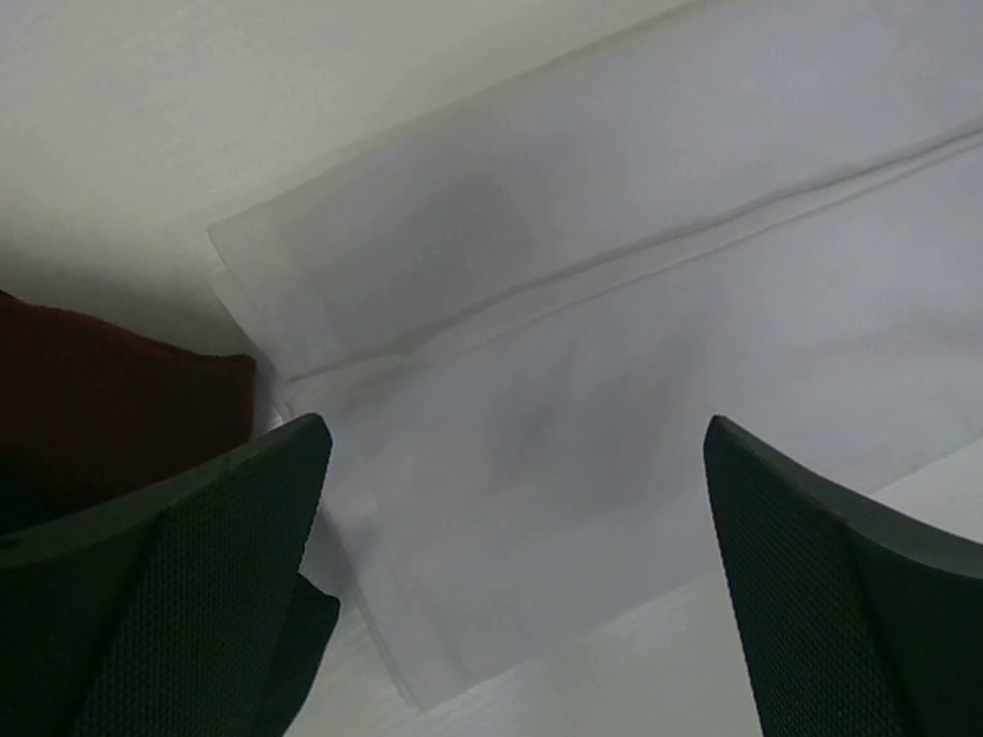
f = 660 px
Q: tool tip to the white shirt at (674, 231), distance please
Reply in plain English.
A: From the fingertips, the distance to the white shirt at (674, 231) comes to 12.1 centimeters.
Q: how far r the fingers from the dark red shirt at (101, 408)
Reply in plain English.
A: The dark red shirt at (101, 408) is located 11.0 centimeters from the end effector's fingertips.
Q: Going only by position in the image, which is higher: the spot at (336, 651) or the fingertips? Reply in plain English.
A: In the image, the fingertips appear higher than the spot at (336, 651).
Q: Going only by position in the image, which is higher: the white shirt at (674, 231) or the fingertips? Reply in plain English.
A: In the image, the white shirt at (674, 231) appears higher than the fingertips.
